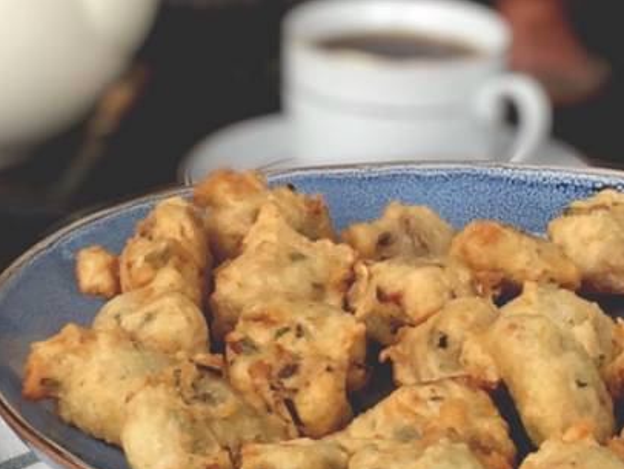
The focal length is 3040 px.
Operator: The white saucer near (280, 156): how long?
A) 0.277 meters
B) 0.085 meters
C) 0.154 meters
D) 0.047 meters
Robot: C)
